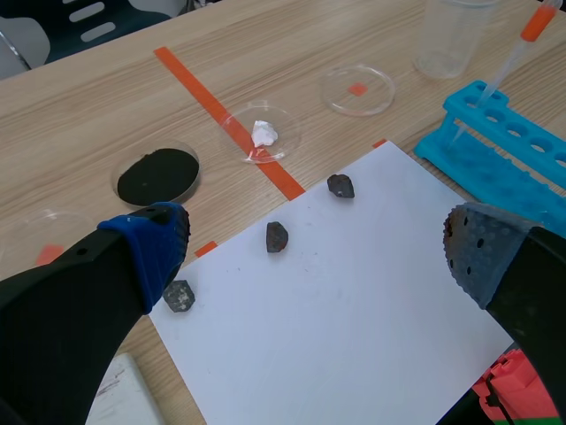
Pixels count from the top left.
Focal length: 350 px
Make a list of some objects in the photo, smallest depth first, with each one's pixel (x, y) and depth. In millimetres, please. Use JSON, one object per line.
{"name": "white plastic object", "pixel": [123, 397], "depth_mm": 231}
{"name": "red plastic part", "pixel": [515, 381], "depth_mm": 236}
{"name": "red plastic part", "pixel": [542, 17], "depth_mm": 239}
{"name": "plastic pipette", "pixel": [532, 29], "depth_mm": 246}
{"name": "dark gray rock", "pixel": [179, 295], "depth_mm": 269}
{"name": "white paper sheet", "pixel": [327, 309], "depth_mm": 280}
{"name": "dark gray rock", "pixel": [277, 237], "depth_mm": 296}
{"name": "petri dish", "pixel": [40, 237], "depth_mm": 317}
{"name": "dark gray rock", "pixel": [340, 185], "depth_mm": 327}
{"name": "blue test tube rack", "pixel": [493, 179], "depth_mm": 334}
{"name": "black powder", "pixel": [162, 174], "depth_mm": 353}
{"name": "petri dish", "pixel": [149, 173], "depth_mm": 355}
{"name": "crumpled white paper", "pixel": [263, 134], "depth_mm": 369}
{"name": "clear plastic cup", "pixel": [451, 33], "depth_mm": 393}
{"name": "petri dish", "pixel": [236, 127], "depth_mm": 394}
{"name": "petri dish", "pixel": [359, 89], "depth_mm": 430}

